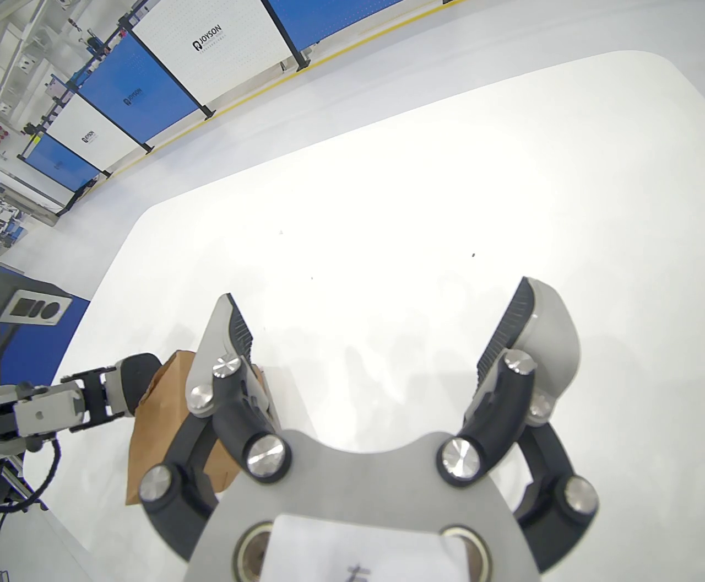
### Point (404, 17) is how far from the camera? Tell me briefly.
Around 218 cm.

### Could you work out the distance between point (193, 165) and point (357, 85)? Tell me briefly.
Approximately 179 cm.

### Using depth, how far is point (124, 180) from point (234, 98)? Tell me briefly.
My estimate is 197 cm.

### Would point (357, 85) be farther from the viewpoint than point (193, 165)? Yes or no?
No.

### Point (150, 314) is how far from point (446, 409)? Tell me briefly.
Close to 46 cm.

